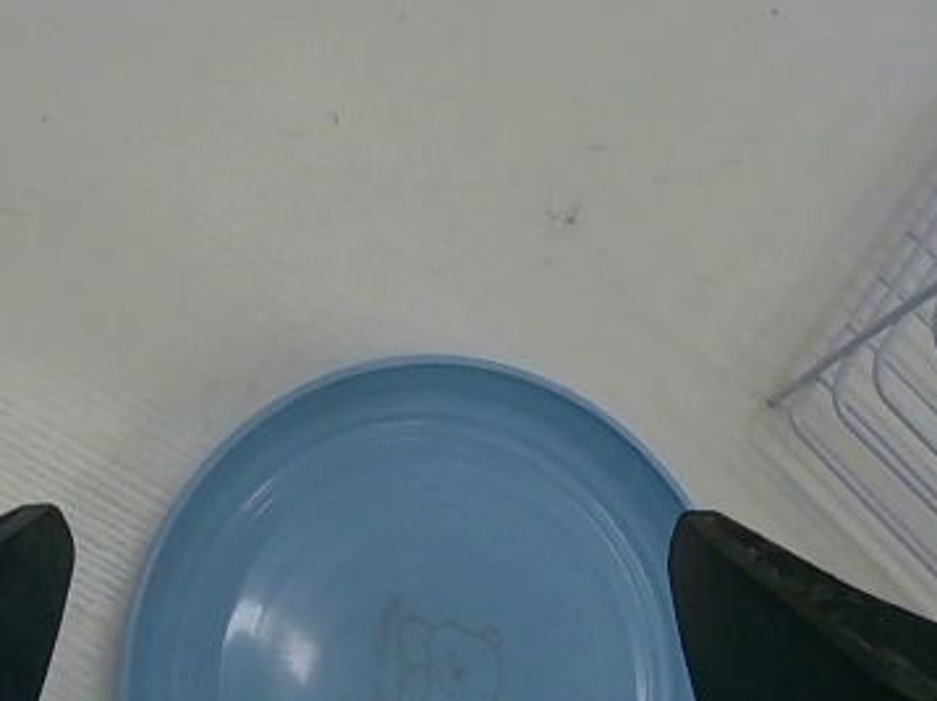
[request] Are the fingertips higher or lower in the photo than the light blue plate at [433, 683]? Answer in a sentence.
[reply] The fingertips are higher in the photo.
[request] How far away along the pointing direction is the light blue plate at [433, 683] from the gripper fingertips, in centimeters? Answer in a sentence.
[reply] The forward offset of the light blue plate at [433, 683] from the gripper's fingertips along the gripper's axis is 5.4 cm.
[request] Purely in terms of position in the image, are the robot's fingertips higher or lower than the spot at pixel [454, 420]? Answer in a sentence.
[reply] In the image, the robot's fingertips appear lower than the spot at pixel [454, 420].
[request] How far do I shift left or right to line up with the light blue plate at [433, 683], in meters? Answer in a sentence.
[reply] Measured sideways from the fingers, the position of the light blue plate at [433, 683] is 0.013 m to the right.
